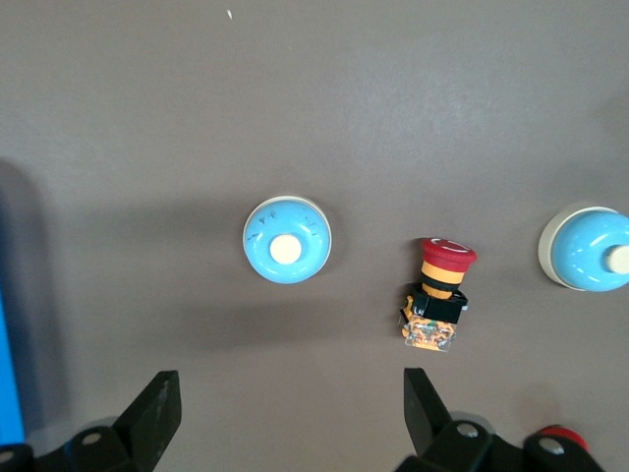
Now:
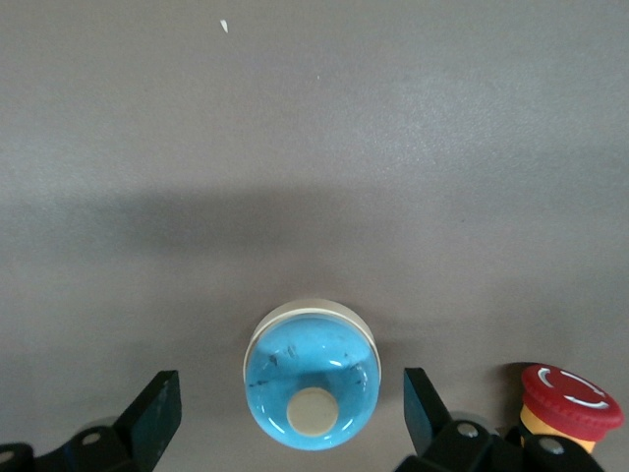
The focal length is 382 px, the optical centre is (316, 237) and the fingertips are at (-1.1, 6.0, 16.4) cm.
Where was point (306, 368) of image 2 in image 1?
[282, 224]
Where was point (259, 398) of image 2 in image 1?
[254, 245]
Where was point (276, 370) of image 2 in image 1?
[264, 226]
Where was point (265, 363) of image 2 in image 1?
[257, 224]
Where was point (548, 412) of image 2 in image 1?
[436, 257]
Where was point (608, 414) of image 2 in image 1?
[469, 255]
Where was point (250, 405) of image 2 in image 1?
[248, 253]
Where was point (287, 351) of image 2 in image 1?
[270, 215]
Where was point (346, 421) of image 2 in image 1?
[307, 257]
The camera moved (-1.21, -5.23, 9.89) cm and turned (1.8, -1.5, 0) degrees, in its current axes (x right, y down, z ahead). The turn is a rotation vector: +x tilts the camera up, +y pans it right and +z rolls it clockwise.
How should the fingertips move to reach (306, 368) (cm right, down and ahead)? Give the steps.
Match in image 1: (282, 224)
Lens distortion: small
With the camera's turn undone = (282, 224) rotated by (-1.8, 1.5, 0) degrees = (292, 236)
Parallax in y = 236 − 368 = -132 px
Pixels from centre = 236 − 237 = -1 px
Depth = (focal length × move down − pixels from centre × move ahead) / parallax = (382 × (-5.23) − (-1) × 9.89) / (-132) = (-1997.86 − (-9.89)) / (-132) = -1987.97 / (-132) = 15.1 cm
Right of the camera = (x − centre x) × depth / focal length = (306 − 316) × 15.1 / 382 = -0.4 cm
Down from the camera = (y − centre y) × depth / focal length = (368 − 237) × 15.1 / 382 = 5.2 cm
From the fingertips = (right, down, depth) − fingertips = (-0.4, 5.2, 15.1) − (-1.1, 6.0, 16.4) = (0.7, -0.8, -1.3) cm
Between the fingers? yes
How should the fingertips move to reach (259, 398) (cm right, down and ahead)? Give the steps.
Match in image 1: (254, 245)
Lens distortion: small
With the camera's turn undone = (254, 245) rotated by (-1.8, 1.5, 0) degrees = (264, 257)
Parallax in y = 257 − 398 = -141 px
Pixels from centre = 257 − 237 = 20 px
Depth = (focal length × move down − pixels from centre × move ahead) / parallax = (382 × (-5.23) − 20 × 9.89) / (-141) = (-1997.86 − 197.8) / (-141) = -2195.66 / (-141) = 15.6 cm
Right of the camera = (x − centre x) × depth / focal length = (259 − 316) × 15.6 / 382 = -2.3 cm
Down from the camera = (y − centre y) × depth / focal length = (398 − 237) × 15.6 / 382 = 6.6 cm
From the fingertips = (right, down, depth) − fingertips = (-2.3, 6.6, 15.6) − (-1.1, 6.0, 16.4) = (-1.2, 0.6, -0.8) cm
Between the fingers? yes
